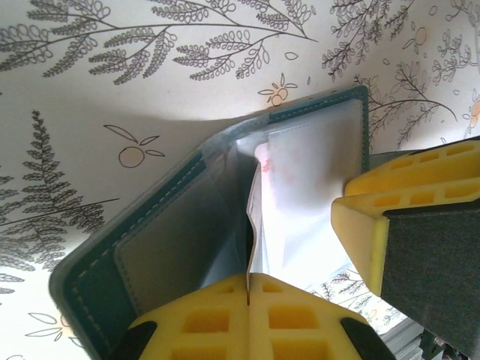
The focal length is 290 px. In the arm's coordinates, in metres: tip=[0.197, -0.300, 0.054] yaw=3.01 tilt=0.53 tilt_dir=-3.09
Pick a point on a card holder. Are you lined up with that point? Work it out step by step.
Card holder: at (182, 238)
Spot straight below the gripper: (209, 242)
Error right in the picture ≈ -0.012 m
Error up in the picture ≈ 0.007 m
Picture right, in the arm's axes = (cos(yaw), sin(yaw)) = (cos(3.01), sin(3.01)) = (-0.991, 0.131)
Picture up, in the arm's axes = (-sin(yaw), cos(yaw)) = (-0.131, -0.991)
Move = error right · picture right + error up · picture up = -0.012 · (-0.991, 0.131) + 0.007 · (-0.131, -0.991) = (0.011, -0.009) m
Goal = tip + move = (0.197, -0.300) + (0.011, -0.009) = (0.208, -0.309) m
Distance to move = √(0.011² + (-0.009)²) = 0.014 m
Lined up (within 0.02 m)? 0.014 < 0.02, so yes
